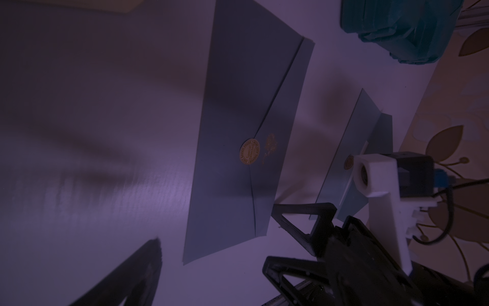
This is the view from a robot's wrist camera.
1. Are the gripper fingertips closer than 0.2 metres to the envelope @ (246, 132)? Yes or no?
Yes.
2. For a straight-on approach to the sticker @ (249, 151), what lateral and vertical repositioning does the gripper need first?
Right: 0.006 metres and up: 0.011 metres.
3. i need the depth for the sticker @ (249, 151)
0.173 metres.
